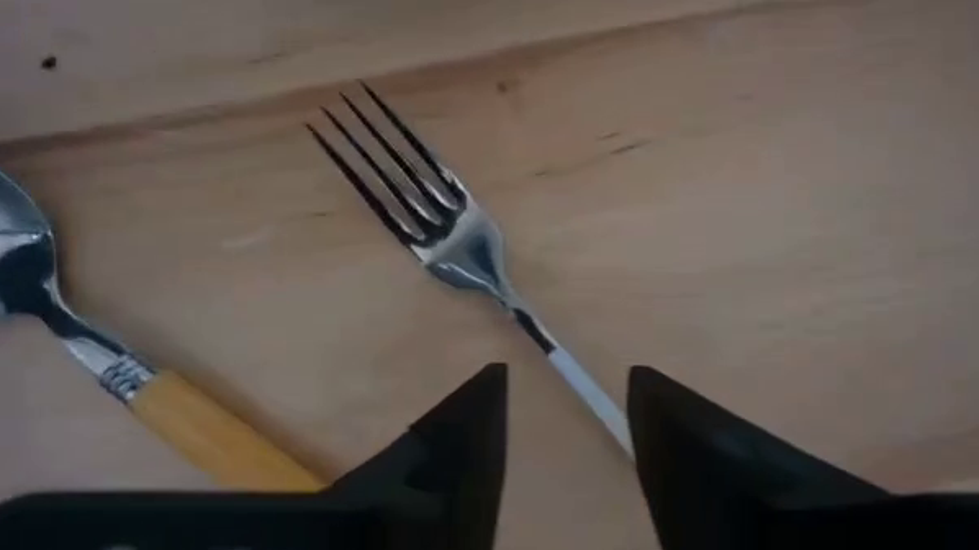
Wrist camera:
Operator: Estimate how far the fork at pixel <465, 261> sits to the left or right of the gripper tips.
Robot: Measured sideways from the fingers, the position of the fork at pixel <465, 261> is 27 millimeters left.
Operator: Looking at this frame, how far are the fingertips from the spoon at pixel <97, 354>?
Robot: The separation between the fingertips and the spoon at pixel <97, 354> measures 125 millimeters.
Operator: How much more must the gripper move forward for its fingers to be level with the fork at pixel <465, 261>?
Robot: The axial distance from the jaws to the fork at pixel <465, 261> is 42 millimeters.
